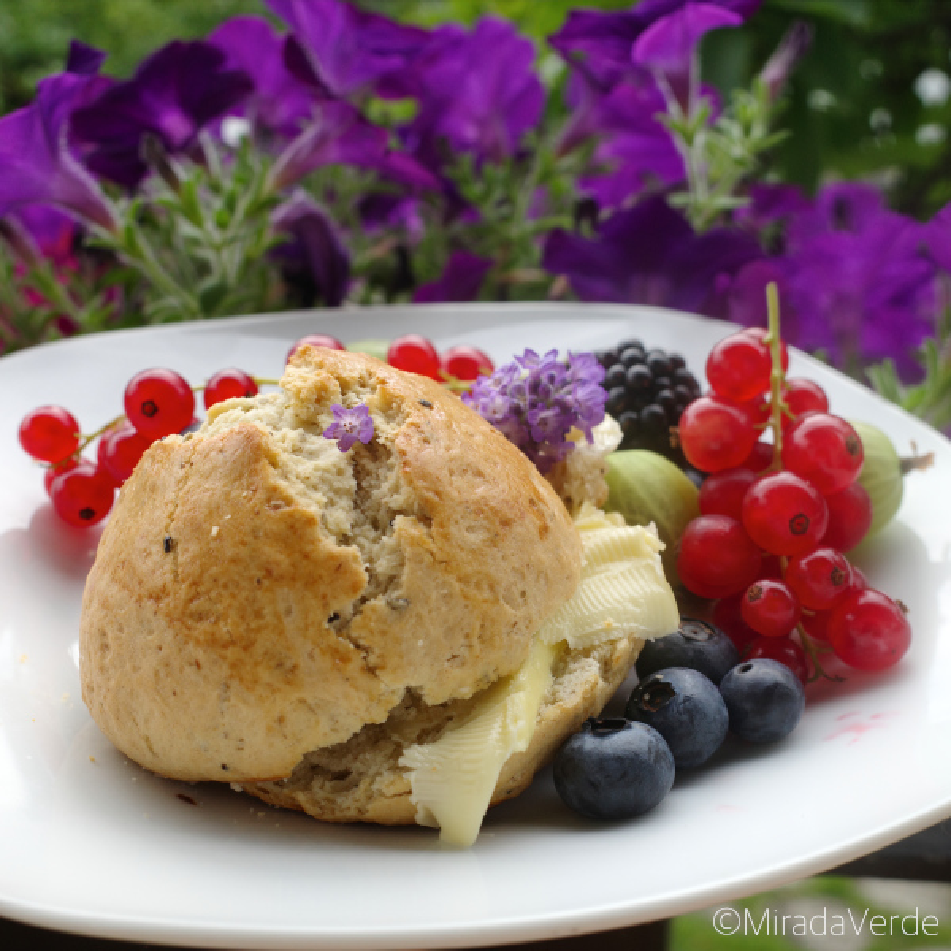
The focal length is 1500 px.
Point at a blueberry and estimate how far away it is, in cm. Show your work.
Pixel: (614, 769)
Endpoints: (555, 777), (672, 761)
Size in pixels = √((672 − 555)² + (777 − 761)²) = 118 px
True size ≈ 1.4 cm
Distance = focal length × true size / size in pixels = 1500 × 1.4 / 118 = 17.8 cm
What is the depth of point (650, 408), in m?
0.236
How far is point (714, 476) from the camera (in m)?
0.222
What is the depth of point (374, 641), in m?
0.174
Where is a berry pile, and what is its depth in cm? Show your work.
Pixel: (782, 515)
Endpoints: (728, 338), (820, 671)
Size in pixels = √((820 − 728)² + (671 − 338)²) = 345 px
True size ≈ 4.9 cm
Distance = focal length × true size / size in pixels = 1500 × 4.9 / 345 = 21.3 cm
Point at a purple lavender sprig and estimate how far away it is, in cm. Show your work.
Pixel: (542, 403)
Endpoints: (474, 409), (606, 395)
Size in pixels = √((606 − 474)² + (409 − 395)²) = 133 px
True size ≈ 1.9 cm
Distance = focal length × true size / size in pixels = 1500 × 1.9 / 133 = 21.4 cm
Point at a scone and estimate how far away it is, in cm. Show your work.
Pixel: (333, 595)
Endpoints: (81, 628), (661, 576)
Size in pixels = √((661 − 81)² + (628 − 576)²) = 582 px
True size ≈ 7.0 cm
Distance = focal length × true size / size in pixels = 1500 × 7.0 / 582 = 18.0 cm
